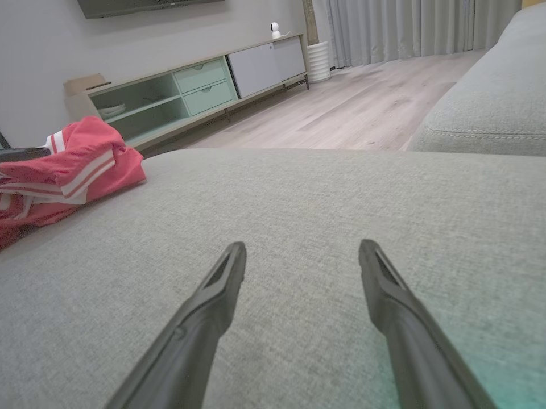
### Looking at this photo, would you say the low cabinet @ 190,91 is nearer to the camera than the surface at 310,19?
Yes

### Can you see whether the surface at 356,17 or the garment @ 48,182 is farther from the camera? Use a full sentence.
Comparing how far the surface at 356,17 and the garment @ 48,182 are from the camera, the farther is the surface at 356,17.

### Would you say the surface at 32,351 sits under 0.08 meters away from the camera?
No

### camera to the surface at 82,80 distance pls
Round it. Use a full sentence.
From where the picture was taken, the surface at 82,80 is about 1.8 meters away.

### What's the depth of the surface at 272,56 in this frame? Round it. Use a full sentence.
The estimated depth of the surface at 272,56 from the camera is 2.5 meters.

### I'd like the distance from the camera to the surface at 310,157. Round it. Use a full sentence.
The surface at 310,157 is at a depth of 0.3 meters.

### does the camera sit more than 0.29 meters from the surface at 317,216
No

